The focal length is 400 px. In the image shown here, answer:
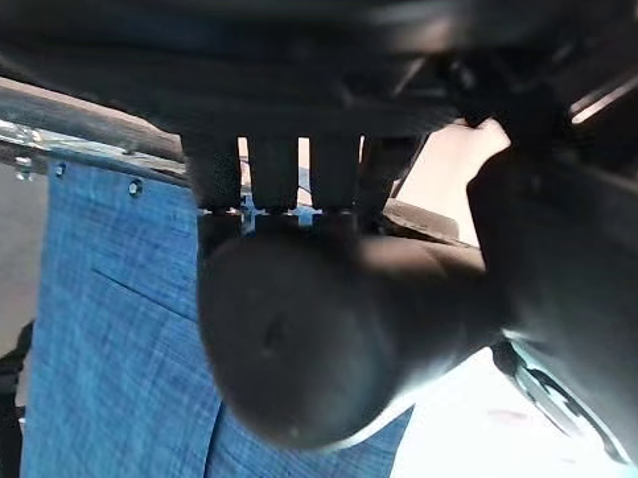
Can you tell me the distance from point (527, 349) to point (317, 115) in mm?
55

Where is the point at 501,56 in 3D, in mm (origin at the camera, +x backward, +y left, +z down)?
(-54, -23, -23)

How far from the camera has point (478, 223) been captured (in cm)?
6.8

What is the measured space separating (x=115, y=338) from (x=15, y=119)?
0.140 metres

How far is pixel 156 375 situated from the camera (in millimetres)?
240

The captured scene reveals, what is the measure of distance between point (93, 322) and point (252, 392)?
0.261 meters

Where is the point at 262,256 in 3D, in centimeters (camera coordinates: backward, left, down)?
(-6.3, 0.9, 0.3)

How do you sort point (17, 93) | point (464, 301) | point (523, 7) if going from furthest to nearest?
point (17, 93)
point (464, 301)
point (523, 7)

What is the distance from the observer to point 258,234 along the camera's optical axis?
0.215ft

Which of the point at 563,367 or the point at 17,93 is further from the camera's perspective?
the point at 17,93

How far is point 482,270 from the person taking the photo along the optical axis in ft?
0.237

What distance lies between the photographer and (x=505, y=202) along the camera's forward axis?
61mm

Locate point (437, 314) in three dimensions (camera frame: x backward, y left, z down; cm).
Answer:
(-6.1, -1.8, 1.2)

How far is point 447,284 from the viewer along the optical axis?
6.5cm

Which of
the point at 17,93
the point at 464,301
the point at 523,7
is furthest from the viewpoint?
the point at 17,93

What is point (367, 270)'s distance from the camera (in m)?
0.056

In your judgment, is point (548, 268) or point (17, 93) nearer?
point (548, 268)

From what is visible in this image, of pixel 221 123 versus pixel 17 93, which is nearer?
pixel 221 123

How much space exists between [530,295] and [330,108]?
4.2 cm

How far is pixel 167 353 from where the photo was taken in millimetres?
239

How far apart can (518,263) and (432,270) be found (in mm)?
13

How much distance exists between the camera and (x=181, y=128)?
6.9 cm

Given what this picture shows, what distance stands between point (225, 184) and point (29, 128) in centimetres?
18.4
